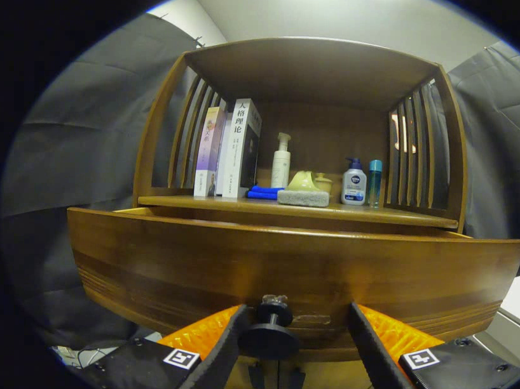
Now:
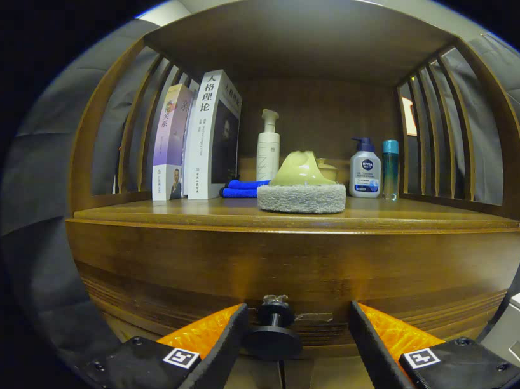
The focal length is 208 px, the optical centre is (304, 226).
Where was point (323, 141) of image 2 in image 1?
[324, 159]
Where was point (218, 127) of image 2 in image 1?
[246, 145]
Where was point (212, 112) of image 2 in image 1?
[242, 134]
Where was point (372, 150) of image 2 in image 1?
[360, 168]
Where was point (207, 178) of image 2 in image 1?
[238, 183]
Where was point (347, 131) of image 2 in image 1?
[344, 151]
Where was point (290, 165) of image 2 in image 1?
[297, 179]
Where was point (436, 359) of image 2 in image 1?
on the gripper
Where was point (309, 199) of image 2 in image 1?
[305, 199]
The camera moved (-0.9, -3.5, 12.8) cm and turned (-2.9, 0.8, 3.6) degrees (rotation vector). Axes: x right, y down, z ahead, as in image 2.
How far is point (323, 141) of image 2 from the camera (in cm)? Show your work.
Same point in image 1: (324, 159)
Lens distortion: too large to triangulate
Depth by eye ≈ 45.8 cm
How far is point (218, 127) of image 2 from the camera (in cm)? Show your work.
Same point in image 1: (246, 145)
Lens distortion: too large to triangulate
Depth by eye ≈ 28.7 cm
